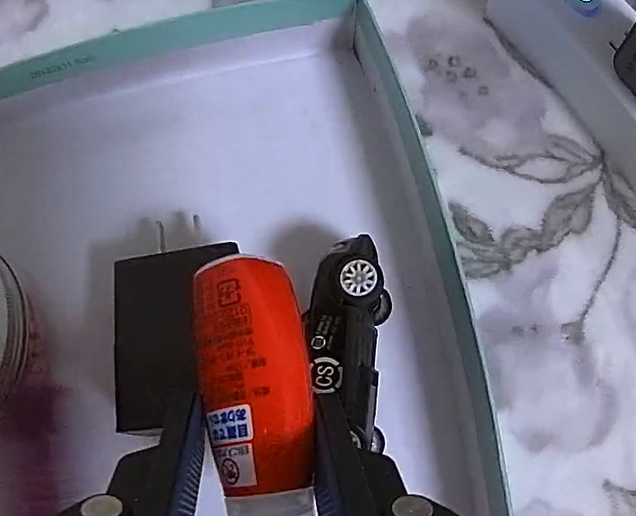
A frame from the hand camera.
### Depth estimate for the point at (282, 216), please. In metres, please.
0.182m

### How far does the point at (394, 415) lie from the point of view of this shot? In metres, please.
0.163m

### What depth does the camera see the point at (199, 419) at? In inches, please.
4.4in

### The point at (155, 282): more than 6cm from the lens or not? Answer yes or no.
Yes

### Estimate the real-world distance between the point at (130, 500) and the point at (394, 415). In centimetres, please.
10.0cm

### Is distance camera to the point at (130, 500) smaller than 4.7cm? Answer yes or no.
No

